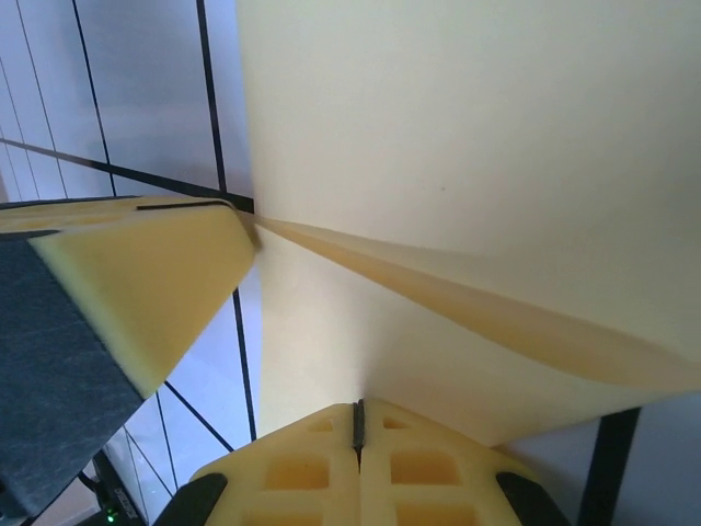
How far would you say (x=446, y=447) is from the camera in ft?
0.231

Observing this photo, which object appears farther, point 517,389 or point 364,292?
point 364,292

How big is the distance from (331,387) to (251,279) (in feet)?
0.122

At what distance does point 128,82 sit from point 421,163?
4.93 inches

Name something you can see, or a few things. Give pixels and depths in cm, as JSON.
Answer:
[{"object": "sheet", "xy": [460, 132], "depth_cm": 6.2}]

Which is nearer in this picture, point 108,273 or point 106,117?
point 108,273

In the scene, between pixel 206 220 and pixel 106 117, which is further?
pixel 106 117

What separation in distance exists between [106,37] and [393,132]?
0.135 meters

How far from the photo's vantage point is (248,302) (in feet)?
0.408

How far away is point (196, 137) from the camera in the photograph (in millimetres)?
121

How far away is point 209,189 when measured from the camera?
12.3 cm

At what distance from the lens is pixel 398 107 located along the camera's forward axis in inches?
2.72

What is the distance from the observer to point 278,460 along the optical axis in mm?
70

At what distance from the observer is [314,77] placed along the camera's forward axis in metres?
0.081

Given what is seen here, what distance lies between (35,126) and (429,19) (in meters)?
0.308

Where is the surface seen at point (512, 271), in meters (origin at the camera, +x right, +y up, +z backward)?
(0.023, -0.001, -0.062)

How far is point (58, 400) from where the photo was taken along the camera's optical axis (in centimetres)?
7.9

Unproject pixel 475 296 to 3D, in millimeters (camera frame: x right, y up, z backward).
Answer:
(20, -5, -68)
